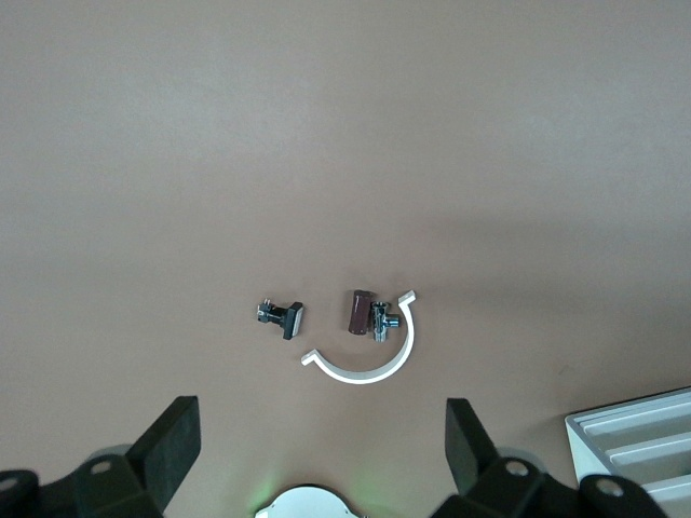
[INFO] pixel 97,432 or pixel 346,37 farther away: pixel 97,432
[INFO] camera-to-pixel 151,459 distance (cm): 12
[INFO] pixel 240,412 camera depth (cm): 68
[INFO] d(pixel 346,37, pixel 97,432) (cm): 73
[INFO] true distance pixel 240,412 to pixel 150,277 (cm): 26
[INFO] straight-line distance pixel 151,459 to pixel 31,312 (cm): 69
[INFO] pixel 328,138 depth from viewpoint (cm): 58
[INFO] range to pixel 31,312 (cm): 65
